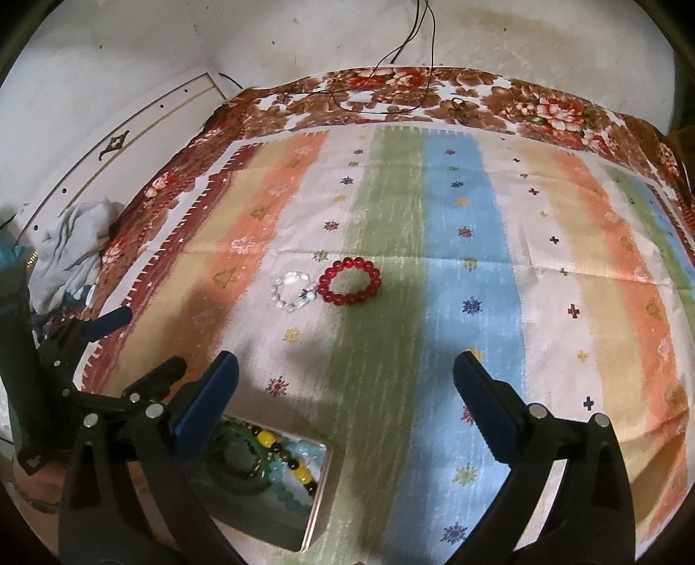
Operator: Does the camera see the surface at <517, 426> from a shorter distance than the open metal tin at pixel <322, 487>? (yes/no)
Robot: Yes
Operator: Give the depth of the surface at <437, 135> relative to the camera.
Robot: Approximately 510 millimetres
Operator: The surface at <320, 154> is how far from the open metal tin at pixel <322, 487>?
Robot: Approximately 562 millimetres
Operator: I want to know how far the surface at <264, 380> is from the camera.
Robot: Approximately 257 millimetres
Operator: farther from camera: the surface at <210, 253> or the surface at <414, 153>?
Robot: The surface at <414, 153>
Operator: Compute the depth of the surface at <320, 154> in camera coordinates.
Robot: Approximately 523 millimetres
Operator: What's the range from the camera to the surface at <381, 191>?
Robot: Approximately 416 millimetres
